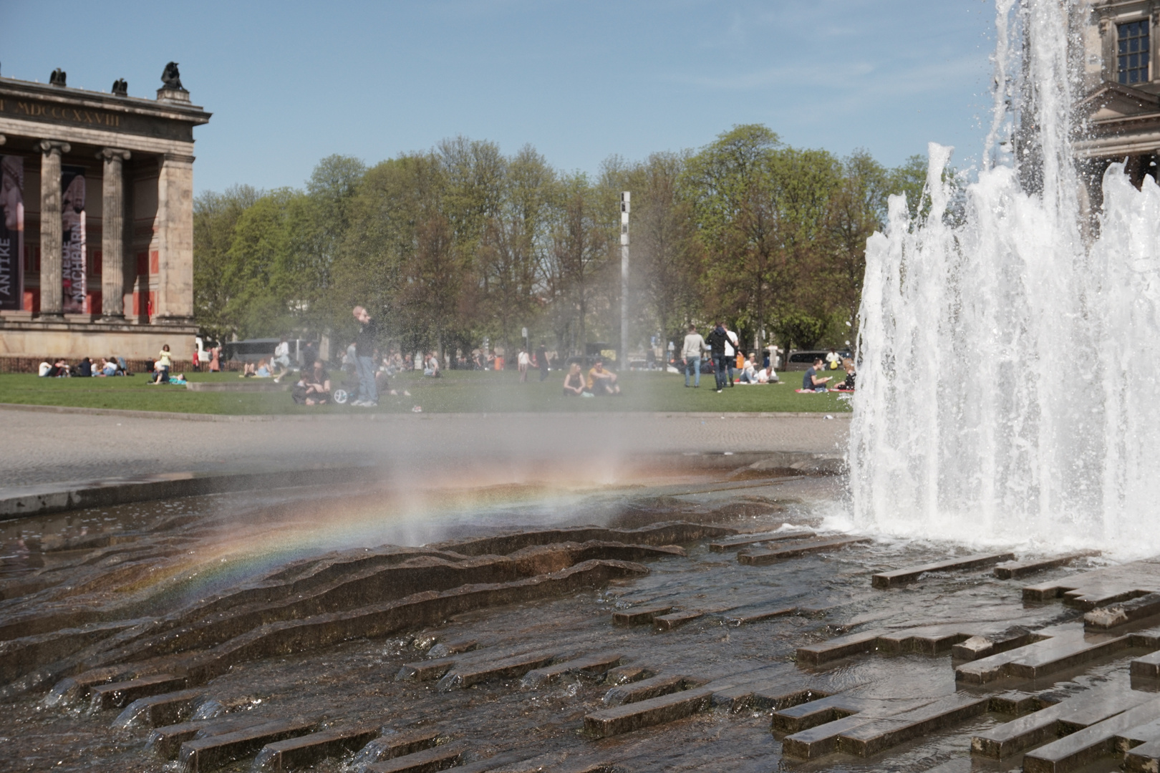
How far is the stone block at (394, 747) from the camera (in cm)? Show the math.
Edge pixels: (349, 766), (439, 732)
Physical span ≈ 32.8 cm
Span in the image = √((439 − 349)² + (766 − 732)²) = 96 px
Focal length ≈ 1150 px
Distance from the camera = focal length × physical span ÷ span in the image = 1150 × 32.8 ÷ 96 = 392.9 cm
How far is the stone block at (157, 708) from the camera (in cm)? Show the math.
Edge pixels: (116, 717), (199, 701)
Physical span ≈ 31.9 cm
Span in the image = √((199 − 116)² + (717 − 701)²) = 85 px
Distance from the camera = focal length × physical span ÷ span in the image = 1150 × 31.9 ÷ 85 = 431.6 cm
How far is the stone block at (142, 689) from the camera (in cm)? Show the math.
Edge pixels: (91, 700), (185, 681)
Physical span ≈ 38.7 cm
Span in the image = √((185 − 91)² + (700 − 681)²) = 96 px
Distance from the camera = focal length × physical span ÷ span in the image = 1150 × 38.7 ÷ 96 = 463.6 cm
